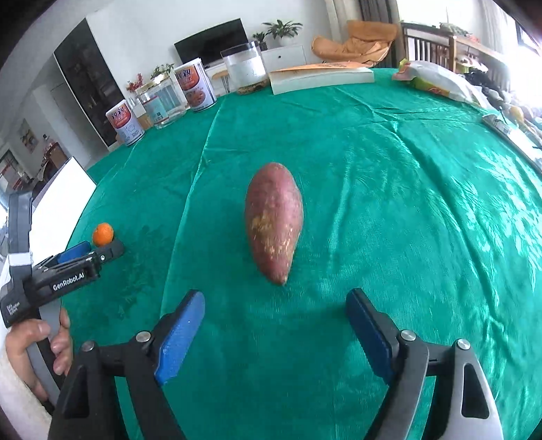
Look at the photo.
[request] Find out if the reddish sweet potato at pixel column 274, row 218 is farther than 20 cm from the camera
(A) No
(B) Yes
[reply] A
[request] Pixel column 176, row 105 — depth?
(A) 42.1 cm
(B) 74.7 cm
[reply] A
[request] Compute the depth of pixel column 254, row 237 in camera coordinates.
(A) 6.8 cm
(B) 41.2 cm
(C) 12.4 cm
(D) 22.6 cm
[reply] C
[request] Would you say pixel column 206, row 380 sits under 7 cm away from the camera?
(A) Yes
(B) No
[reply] B
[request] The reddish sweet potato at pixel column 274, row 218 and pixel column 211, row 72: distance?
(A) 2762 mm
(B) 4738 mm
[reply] A
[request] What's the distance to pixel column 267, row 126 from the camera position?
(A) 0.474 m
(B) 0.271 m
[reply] B
